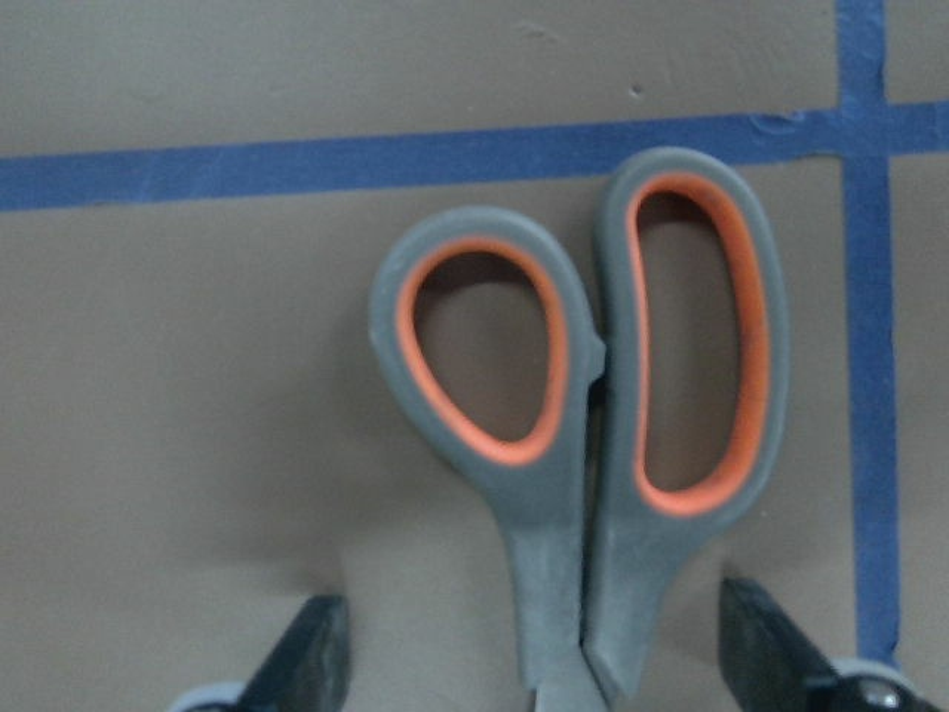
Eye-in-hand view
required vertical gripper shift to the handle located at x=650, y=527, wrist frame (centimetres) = up 3
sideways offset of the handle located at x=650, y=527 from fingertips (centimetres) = right 2
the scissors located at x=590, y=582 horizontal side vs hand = right
